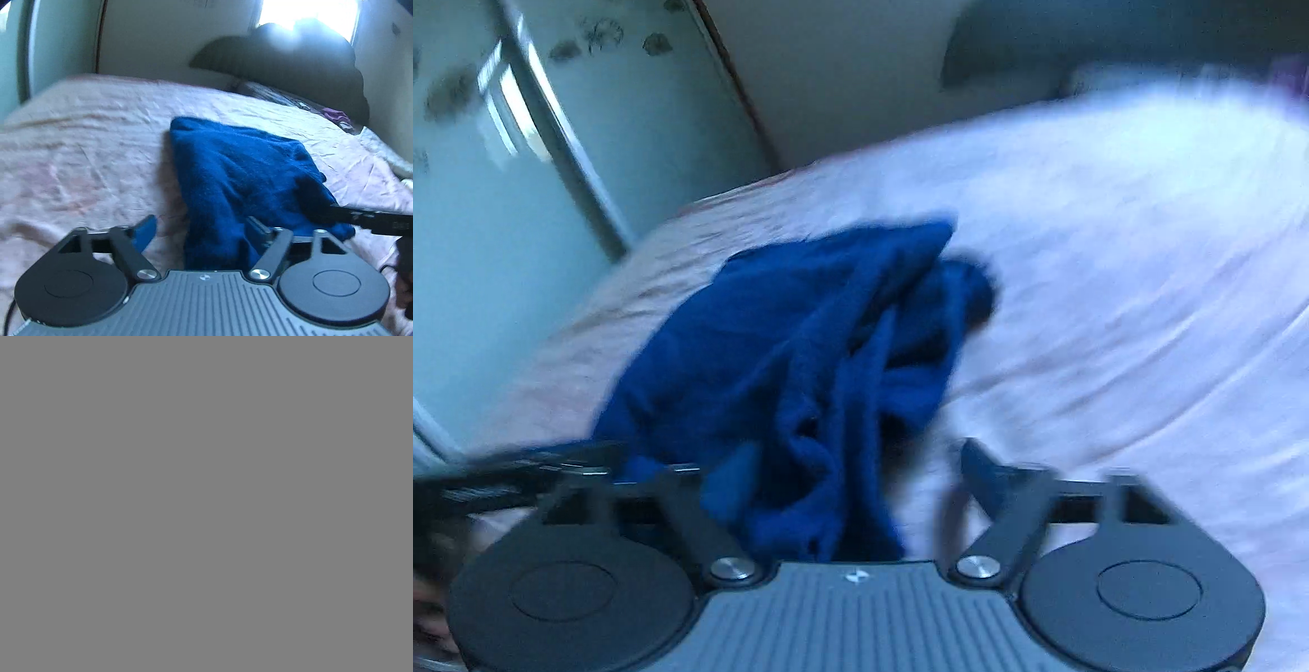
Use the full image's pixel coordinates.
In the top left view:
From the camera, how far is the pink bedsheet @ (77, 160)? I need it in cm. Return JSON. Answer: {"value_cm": 21.2}
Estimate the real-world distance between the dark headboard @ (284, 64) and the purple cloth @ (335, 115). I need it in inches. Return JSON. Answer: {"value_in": 23.5}
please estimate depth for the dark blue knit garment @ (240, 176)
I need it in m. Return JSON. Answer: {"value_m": 0.198}
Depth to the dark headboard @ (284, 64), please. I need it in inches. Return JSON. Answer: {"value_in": 51.0}
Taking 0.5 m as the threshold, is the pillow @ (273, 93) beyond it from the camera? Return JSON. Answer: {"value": true}
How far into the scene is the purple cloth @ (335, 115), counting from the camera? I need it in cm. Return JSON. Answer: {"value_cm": 105.2}
